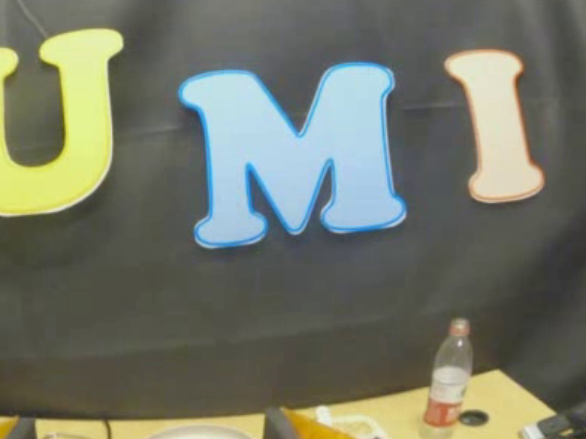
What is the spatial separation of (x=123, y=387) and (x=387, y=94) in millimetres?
782

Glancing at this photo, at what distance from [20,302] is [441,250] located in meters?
0.79

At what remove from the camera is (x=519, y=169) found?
92.8cm

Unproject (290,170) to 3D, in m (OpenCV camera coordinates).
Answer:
(-0.002, -0.095, 0.830)

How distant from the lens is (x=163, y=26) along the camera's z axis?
0.77 meters

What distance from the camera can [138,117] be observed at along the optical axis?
2.512 ft

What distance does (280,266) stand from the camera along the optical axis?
32.84 inches

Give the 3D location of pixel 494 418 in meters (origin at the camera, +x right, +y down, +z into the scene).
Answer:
(0.399, 0.396, 0.755)

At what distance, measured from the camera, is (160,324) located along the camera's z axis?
31.15 inches

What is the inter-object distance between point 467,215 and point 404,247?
15.5cm

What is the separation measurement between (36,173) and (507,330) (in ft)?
3.33

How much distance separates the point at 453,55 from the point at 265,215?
54.0 cm

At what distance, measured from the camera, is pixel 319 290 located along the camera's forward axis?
2.797 feet

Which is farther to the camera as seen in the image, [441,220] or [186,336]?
[441,220]

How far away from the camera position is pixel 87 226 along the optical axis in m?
0.75

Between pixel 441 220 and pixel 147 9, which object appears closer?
pixel 147 9

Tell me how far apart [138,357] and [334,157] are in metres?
0.53

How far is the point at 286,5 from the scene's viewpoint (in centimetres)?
81.9

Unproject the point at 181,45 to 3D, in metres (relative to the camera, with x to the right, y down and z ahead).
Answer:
(-0.181, -0.352, 0.781)

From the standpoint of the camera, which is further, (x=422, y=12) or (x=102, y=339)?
(x=422, y=12)

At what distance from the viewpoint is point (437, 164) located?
888mm
